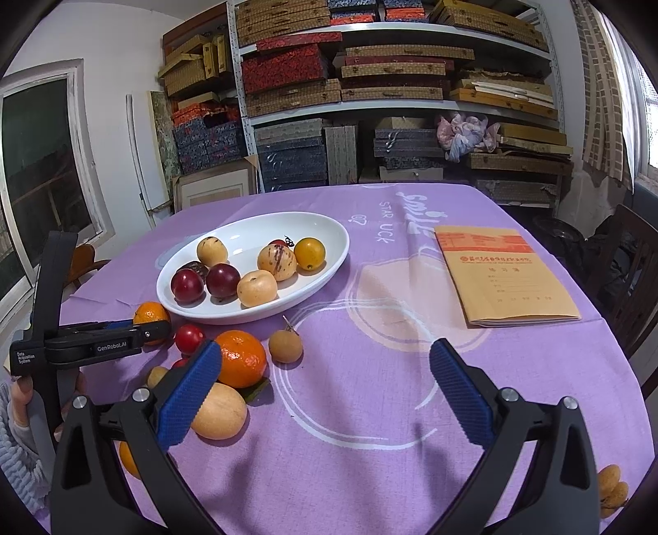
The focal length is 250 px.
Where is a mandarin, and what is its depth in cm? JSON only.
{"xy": [243, 362], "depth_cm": 16.6}
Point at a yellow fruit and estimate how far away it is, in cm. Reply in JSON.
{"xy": [218, 416], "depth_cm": 13.2}
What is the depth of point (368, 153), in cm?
134.4
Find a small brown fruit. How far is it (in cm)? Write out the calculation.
Pixel: (286, 348)
Opposite edges: (274, 332), (296, 361)
Size in the image = √((296 - 274)² + (361 - 332)²) = 36 px
Physical size ≈ 2.9 cm
Distance from the camera = focal length × physical size / size in the image = 250 × 2.9 / 36 = 20.1 cm
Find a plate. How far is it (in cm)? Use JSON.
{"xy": [255, 317], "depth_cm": 21.8}
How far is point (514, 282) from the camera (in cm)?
22.8
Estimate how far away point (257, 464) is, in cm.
12.5
